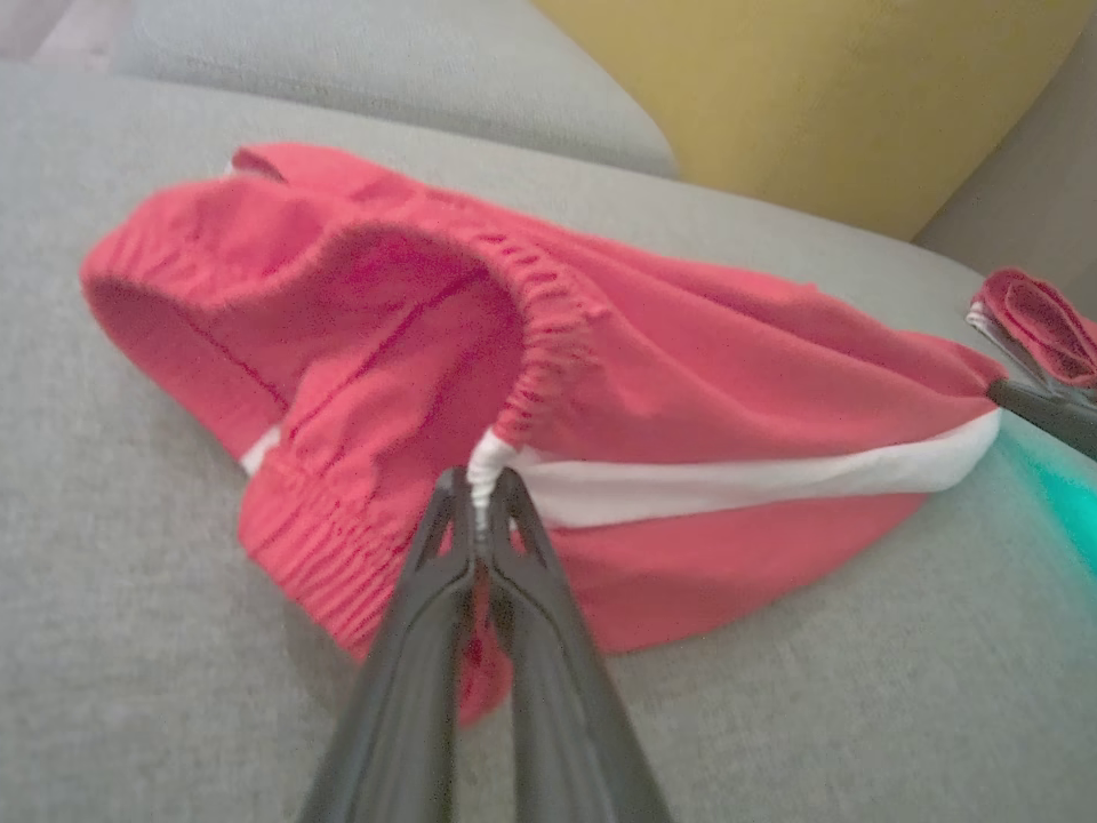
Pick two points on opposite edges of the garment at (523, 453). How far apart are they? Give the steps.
True size ~ 22.3 cm
Opposite edges: (110, 335), (859, 549)
Size in the image = sqrt((859 - 110)**2 + (549 - 335)**2) = 779 px
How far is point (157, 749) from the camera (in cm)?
9.9
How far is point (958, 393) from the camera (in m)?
0.236
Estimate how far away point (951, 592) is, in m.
0.186
